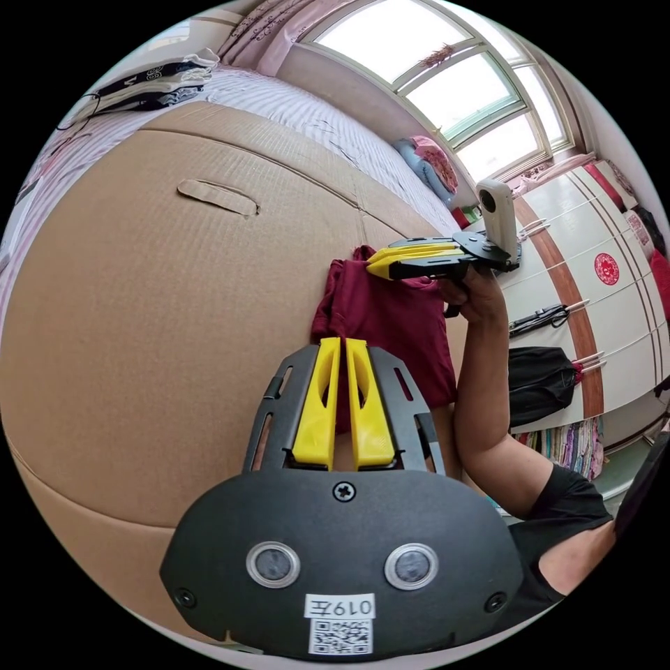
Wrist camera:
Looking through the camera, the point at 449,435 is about 36.3cm away.
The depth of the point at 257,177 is 25.2cm.
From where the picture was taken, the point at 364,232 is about 39.1cm away.
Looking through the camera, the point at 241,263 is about 20.0cm away.
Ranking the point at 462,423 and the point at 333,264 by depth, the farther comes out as the point at 462,423.
